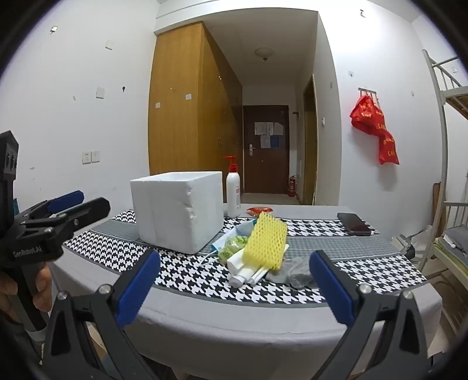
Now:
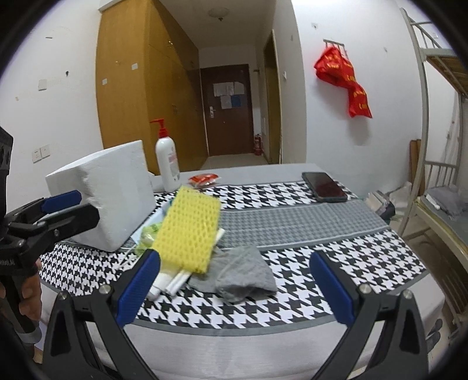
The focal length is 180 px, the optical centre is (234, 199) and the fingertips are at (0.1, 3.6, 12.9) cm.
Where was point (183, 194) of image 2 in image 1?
[264, 217]
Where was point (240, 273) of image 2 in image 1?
[301, 271]
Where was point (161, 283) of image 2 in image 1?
[247, 275]
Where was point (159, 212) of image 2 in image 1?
[233, 229]
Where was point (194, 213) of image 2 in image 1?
[272, 230]
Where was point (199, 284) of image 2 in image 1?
[273, 277]
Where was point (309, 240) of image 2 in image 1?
[343, 258]
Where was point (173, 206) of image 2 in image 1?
[258, 224]
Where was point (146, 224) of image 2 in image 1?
[225, 236]
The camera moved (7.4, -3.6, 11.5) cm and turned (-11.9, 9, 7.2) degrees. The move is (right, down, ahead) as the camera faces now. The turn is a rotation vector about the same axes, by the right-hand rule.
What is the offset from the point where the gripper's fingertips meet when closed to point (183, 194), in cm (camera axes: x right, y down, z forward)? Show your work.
Same point in image 1: (264, 217)
Lens distortion: small
With the camera's turn undone = (264, 217) rotated by (11.9, -9, -7.2) degrees = (235, 177)
Parallax in x = 235 - 183 = 52 px
Pixels from centre = 235 - 234 = 1 px
Depth = (focal length * move right - pixels from centre * move ahead) / parallax = (180 * 7.4 - 1 * 11.5) / 52 = (1332 - 11.5) / 52 = 1320.5 / 52 = 25.4 cm
Right of the camera: about -7.4 cm
Down from the camera: about -0.6 cm
Offset = (right, down, depth) - fingertips = (-7.4, -0.6, 25.4) - (0.1, 3.6, 12.9) = (-7.5, -4.2, 12.5) cm
Would the fingertips close on that exact spot? no
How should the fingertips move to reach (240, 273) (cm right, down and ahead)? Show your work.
Same point in image 1: (301, 271)
Lens distortion: too large to triangulate
Depth: about 19.7 cm
Right of the camera: about 0.8 cm
Down from the camera: about 8.6 cm
Offset = (right, down, depth) - fingertips = (0.8, 8.6, 19.7) - (0.1, 3.6, 12.9) = (0.7, 5.0, 6.8) cm
Would the fingertips close on that exact spot? no
